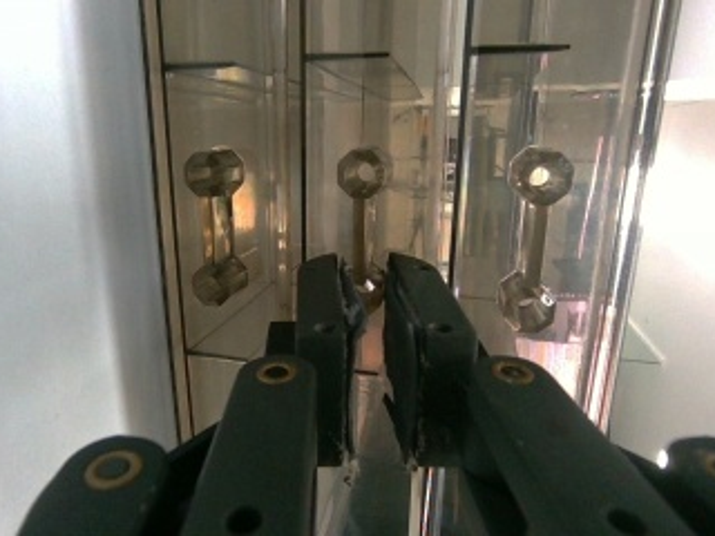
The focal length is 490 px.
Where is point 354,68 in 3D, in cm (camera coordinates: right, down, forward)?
(-0.1, -4.1, 10.0)

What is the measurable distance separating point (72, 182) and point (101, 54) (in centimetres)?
2.8

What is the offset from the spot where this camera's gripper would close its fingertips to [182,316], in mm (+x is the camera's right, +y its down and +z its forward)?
(-46, 6, 11)

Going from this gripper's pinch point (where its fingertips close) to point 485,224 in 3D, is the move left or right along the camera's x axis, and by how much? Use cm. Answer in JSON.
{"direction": "right", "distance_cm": 2.6}

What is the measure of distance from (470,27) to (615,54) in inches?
1.02

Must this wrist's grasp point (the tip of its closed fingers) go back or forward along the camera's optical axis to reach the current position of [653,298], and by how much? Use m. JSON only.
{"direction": "forward", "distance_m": 2.200}

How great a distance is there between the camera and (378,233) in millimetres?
90

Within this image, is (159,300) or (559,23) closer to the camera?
(559,23)

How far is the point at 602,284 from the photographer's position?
99 mm

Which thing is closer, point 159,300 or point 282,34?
point 282,34

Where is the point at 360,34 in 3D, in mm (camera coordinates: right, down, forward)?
(1, -47, 98)

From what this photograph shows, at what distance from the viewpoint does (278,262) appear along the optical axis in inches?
4.06

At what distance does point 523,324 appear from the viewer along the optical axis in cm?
9.5

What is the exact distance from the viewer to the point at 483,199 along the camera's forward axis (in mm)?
100

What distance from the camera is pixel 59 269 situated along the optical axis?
0.090 meters

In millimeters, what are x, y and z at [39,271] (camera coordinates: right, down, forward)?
(-59, 1, 86)

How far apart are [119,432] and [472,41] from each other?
0.377ft

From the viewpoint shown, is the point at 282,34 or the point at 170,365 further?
the point at 170,365

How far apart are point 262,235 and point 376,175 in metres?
0.035

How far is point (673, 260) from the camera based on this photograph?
2197mm

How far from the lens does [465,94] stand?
0.096m

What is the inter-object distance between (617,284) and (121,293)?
0.345 ft

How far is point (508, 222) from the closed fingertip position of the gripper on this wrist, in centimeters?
3.6

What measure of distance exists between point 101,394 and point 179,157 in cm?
5.7

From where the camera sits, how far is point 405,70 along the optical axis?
0.098 meters
